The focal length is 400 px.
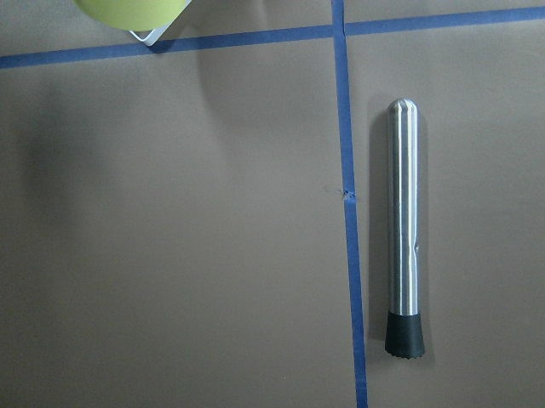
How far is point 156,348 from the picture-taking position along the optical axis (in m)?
0.350

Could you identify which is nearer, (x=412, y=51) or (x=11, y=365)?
(x=412, y=51)

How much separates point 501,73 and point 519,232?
133 mm

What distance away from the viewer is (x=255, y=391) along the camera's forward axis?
35.3cm

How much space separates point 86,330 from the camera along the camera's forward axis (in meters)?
0.349

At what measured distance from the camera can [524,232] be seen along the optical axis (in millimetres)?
334

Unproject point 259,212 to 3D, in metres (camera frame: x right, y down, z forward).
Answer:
(-0.012, 0.006, 0.335)

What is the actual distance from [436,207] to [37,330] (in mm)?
362

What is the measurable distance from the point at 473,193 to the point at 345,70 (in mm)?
148

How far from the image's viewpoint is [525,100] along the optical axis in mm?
321

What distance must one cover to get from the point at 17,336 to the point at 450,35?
44.9 cm

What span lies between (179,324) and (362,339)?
16.1 cm

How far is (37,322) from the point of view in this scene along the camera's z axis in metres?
0.349

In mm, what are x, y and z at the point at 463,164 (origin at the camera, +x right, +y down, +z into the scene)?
(158, -35, 328)

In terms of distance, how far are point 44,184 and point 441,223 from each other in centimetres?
33.7

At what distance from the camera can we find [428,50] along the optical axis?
1.045 feet

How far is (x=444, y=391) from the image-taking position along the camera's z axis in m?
0.351

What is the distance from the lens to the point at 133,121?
0.328 metres

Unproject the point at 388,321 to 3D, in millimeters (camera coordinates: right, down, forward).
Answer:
(96, 96, 330)

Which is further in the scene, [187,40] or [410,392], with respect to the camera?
[410,392]

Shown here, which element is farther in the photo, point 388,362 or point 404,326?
point 388,362
